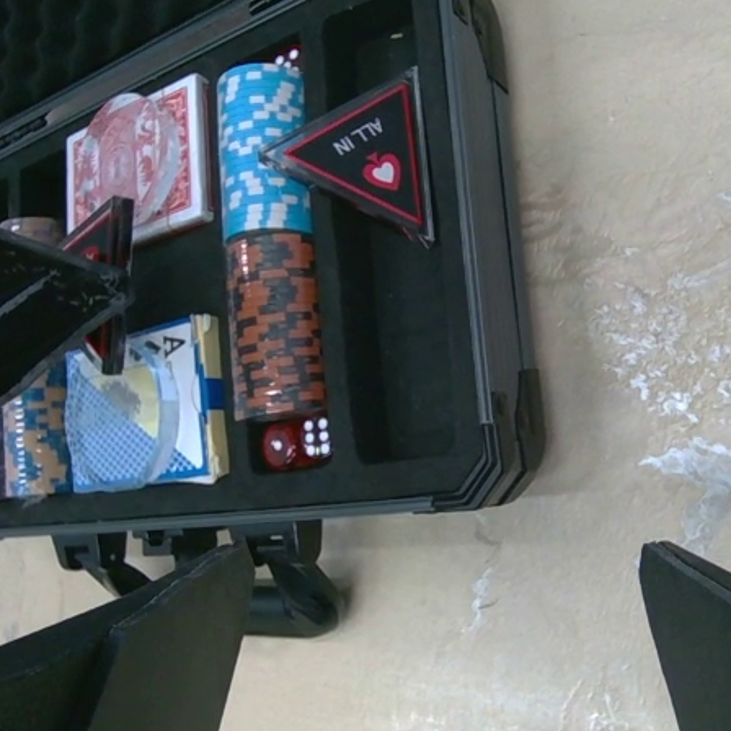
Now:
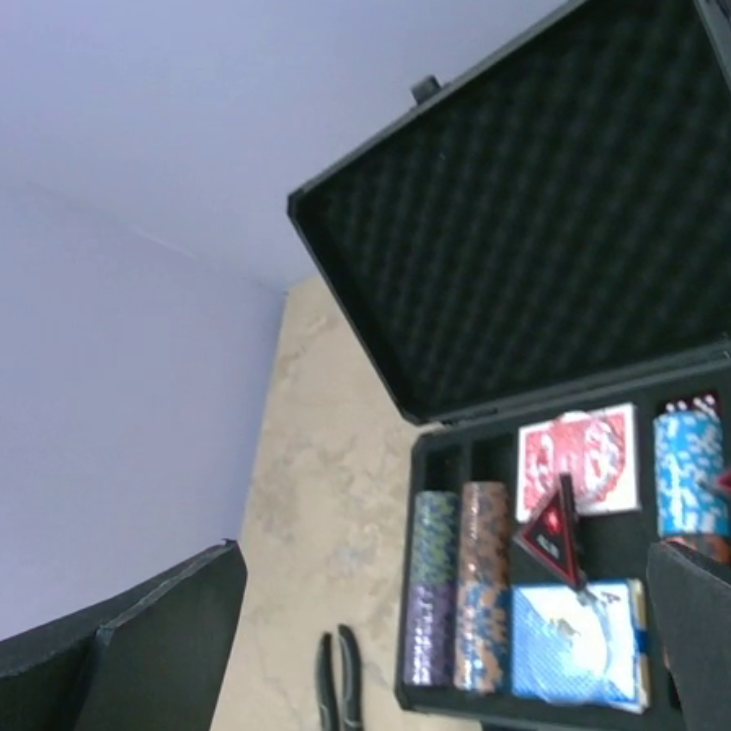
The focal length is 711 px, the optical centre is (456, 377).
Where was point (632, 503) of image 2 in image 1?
[197, 211]
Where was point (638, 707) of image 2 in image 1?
[211, 477]
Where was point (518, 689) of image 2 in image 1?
[78, 483]
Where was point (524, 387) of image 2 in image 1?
[73, 80]
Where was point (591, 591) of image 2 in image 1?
[151, 339]
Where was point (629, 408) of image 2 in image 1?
[192, 81]
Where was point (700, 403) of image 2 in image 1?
[282, 61]
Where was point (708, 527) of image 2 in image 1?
[278, 222]
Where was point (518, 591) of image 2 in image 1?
[71, 359]
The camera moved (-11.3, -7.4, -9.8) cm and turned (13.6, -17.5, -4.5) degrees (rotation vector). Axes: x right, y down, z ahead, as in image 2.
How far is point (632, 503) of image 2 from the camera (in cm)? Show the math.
In image 1: (197, 211)
Lens distortion: small
Without the rotation = (197, 211) rotated by (-13.6, 17.5, 4.5) degrees = (435, 378)
Disparity in x = 435 - 632 = -197 px
Pixels from centre = 435 - 456 = -21 px
Depth = (focal length * move right - pixels from centre * move ahead) / disparity = (711 * (-11.3) - (-21) * (-9.8)) / (-197) = (-8034.3 - 205.8) / (-197) = -8240.1 / (-197) = 41.8 cm
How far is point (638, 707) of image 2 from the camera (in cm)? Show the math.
In image 1: (211, 477)
Lens distortion: small
Without the rotation = (211, 477) rotated by (-13.6, 17.5, 4.5) degrees = (417, 637)
Disparity in x = 417 - 638 = -221 px
Pixels from centre = 417 - 456 = -39 px
Depth = (focal length * move right - pixels from centre * move ahead) / disparity = (711 * (-11.3) - (-39) * (-9.8)) / (-221) = (-8034.3 - 382.2) / (-221) = -8416.5 / (-221) = 38.1 cm
